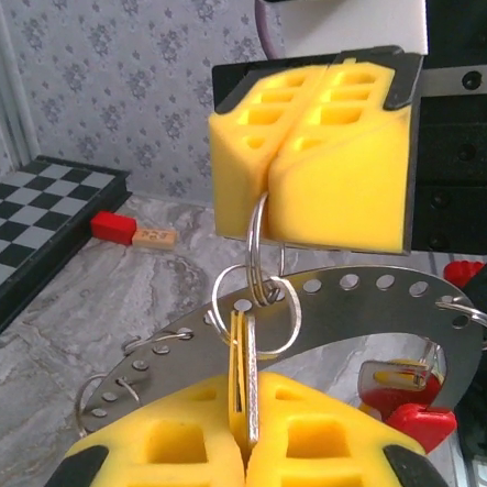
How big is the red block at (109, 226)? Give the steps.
Real size: about 6.8 cm
Opposite edges: (90, 222), (134, 232)
Size in the image = sqrt((134 - 90)^2 + (232 - 222)^2) = 45 px
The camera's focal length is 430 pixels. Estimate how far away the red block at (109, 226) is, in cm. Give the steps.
Depth = focal length * real size / size in the image = 430 * 6.8 / 45 = 65.0 cm
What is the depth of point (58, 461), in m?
0.390
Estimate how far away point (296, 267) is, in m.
0.614
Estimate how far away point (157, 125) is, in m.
0.747
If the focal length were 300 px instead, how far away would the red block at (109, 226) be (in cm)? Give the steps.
Depth = focal length * real size / size in the image = 300 * 6.8 / 45 = 45.3 cm
